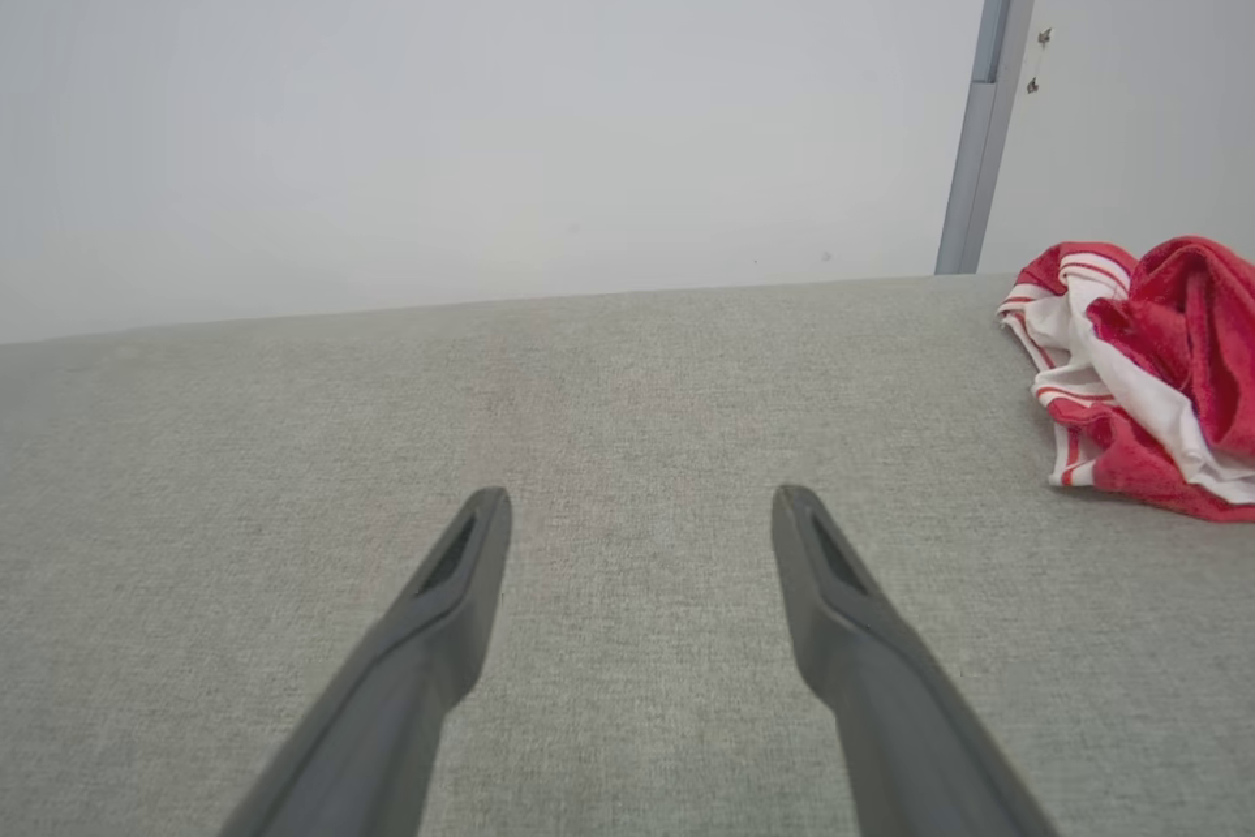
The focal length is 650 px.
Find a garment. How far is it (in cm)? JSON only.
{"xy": [1228, 383], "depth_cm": 22.0}
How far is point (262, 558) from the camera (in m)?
0.236
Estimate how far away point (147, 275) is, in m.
0.606
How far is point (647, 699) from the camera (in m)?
0.185
